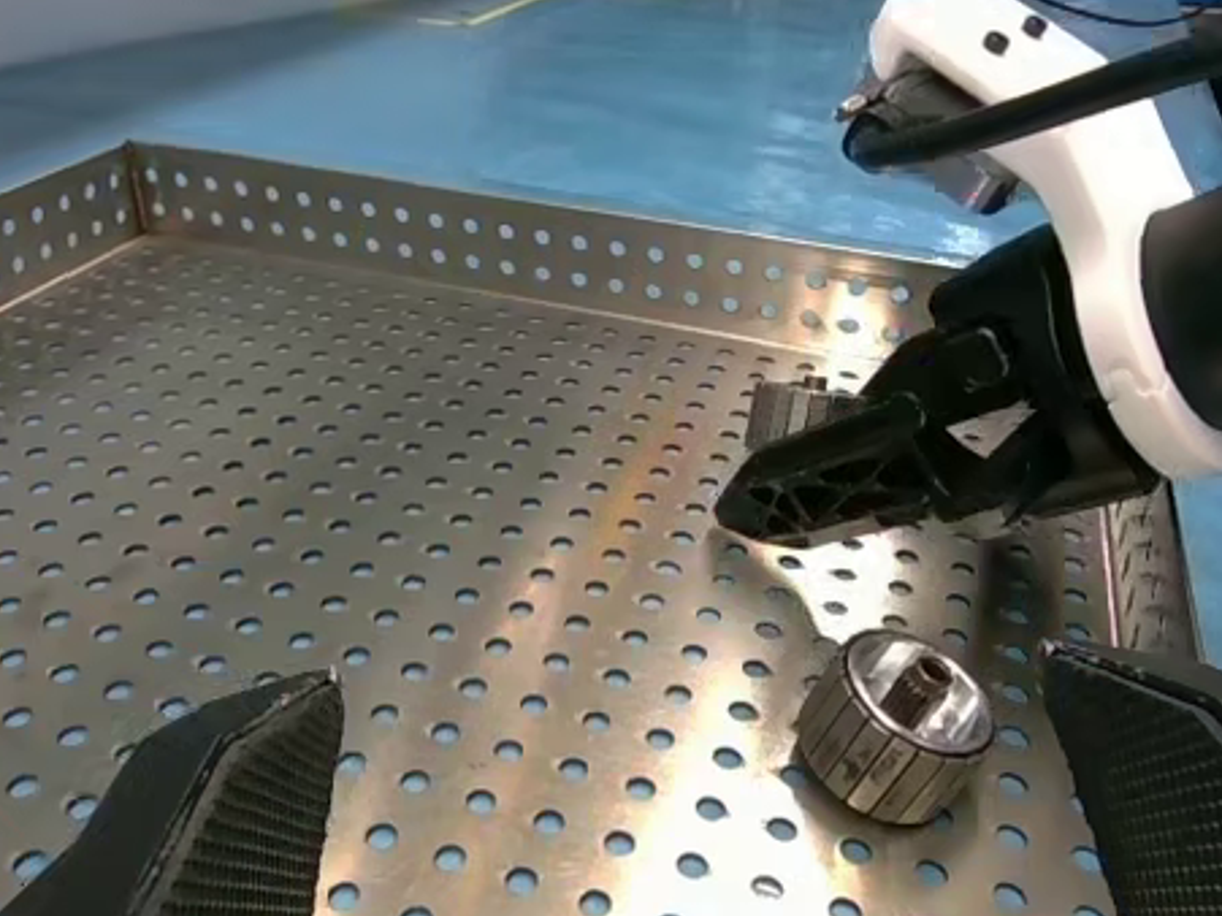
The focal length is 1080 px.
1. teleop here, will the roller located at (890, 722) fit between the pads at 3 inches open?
yep
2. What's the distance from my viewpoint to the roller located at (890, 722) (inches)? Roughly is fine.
The camera is 8 inches from the roller located at (890, 722).
